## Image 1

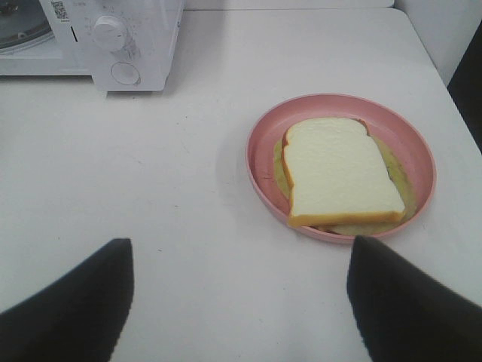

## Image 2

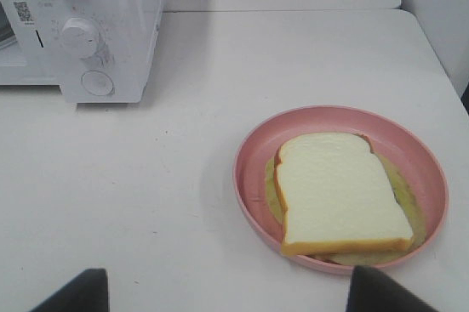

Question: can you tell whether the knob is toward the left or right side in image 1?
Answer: Left

